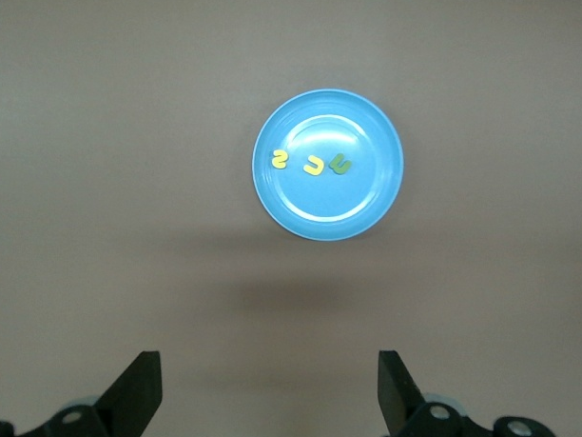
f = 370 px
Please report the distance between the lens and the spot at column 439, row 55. Its depth is about 48.1 centimetres.
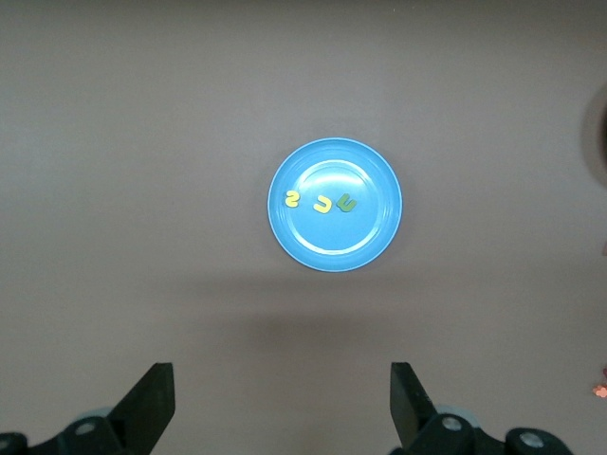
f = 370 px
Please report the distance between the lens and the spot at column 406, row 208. Its depth is about 56.4 centimetres.
